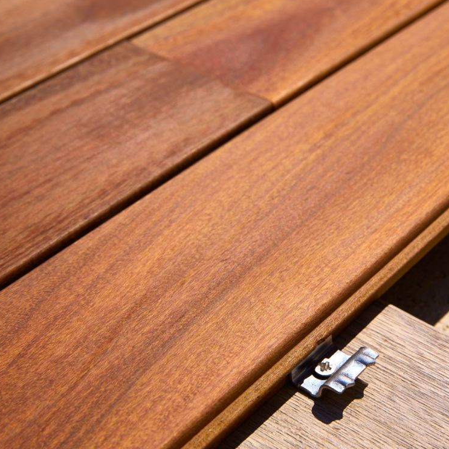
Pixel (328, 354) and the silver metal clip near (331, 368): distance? About 13mm apart.
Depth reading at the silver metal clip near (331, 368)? About 407mm from the camera.
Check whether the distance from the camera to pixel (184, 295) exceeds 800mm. No.
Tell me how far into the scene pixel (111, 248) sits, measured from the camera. I'd say 439mm.
